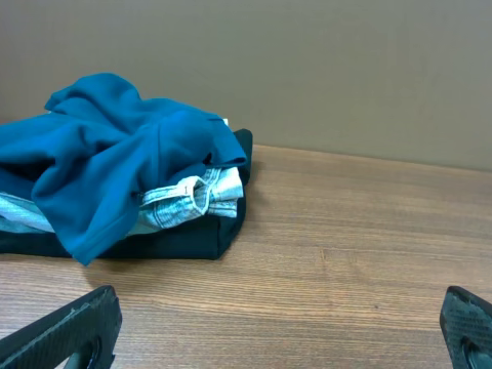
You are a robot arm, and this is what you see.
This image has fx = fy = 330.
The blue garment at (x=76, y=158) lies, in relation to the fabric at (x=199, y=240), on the left side of it in the image.
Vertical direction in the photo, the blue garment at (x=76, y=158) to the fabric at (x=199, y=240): down.
